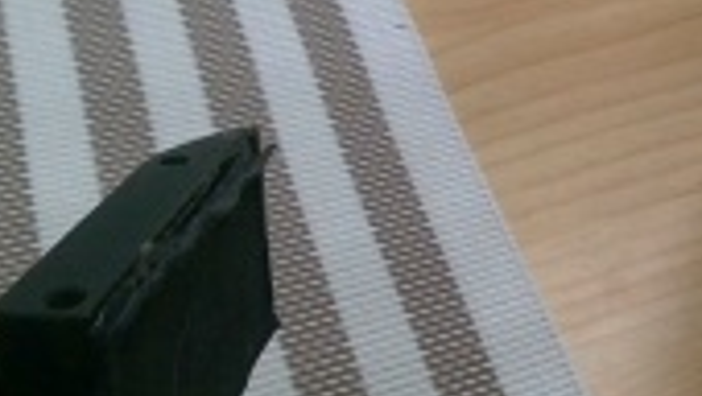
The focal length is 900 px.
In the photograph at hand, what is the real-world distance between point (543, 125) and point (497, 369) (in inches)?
2.29

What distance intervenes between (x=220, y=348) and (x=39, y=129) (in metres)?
0.109

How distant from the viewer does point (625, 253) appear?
0.177m

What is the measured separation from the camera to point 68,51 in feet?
0.637

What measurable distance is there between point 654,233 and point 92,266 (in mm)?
134

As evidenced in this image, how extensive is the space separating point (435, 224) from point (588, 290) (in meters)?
0.033

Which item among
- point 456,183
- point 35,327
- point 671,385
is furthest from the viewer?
point 456,183

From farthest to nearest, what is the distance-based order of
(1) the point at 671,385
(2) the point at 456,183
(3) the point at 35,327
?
(2) the point at 456,183 → (1) the point at 671,385 → (3) the point at 35,327

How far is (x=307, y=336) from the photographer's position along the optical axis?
0.164m

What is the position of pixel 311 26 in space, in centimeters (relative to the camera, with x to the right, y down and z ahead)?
(-0.8, -3.8, 20.3)

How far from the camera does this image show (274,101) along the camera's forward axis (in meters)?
0.191

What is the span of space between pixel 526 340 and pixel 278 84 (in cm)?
7.4

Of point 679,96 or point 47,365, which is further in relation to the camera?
point 679,96

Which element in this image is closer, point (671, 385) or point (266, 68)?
point (671, 385)

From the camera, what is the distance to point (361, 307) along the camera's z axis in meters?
0.167

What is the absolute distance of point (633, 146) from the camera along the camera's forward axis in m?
0.192

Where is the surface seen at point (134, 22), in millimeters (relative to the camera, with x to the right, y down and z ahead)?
(-45, -38, 200)

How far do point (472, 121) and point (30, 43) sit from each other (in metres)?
0.091

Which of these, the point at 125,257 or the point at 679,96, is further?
the point at 679,96

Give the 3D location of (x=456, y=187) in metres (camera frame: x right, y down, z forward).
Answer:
(0.022, -0.002, 0.182)

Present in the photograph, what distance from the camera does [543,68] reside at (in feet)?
0.662

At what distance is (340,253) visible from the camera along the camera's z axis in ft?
0.567

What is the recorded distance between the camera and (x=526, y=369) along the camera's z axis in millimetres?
162
